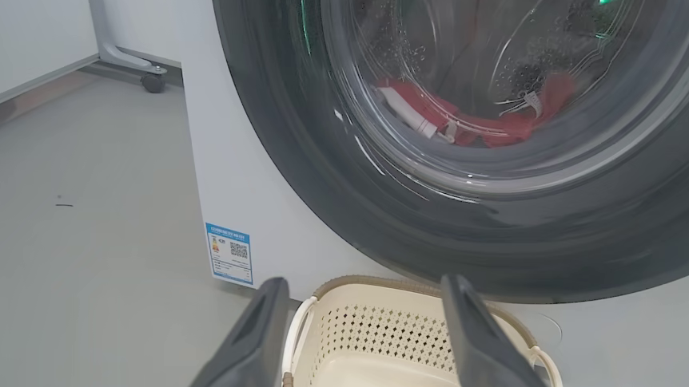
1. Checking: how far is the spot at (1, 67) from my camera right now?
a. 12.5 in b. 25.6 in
b
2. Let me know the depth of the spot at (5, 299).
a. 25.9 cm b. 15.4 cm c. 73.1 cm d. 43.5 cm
d
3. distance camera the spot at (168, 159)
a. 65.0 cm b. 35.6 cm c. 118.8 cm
a
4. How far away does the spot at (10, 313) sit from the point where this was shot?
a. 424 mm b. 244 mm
a
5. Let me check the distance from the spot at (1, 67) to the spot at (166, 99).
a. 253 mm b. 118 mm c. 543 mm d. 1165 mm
a
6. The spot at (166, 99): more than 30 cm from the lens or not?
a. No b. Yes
b
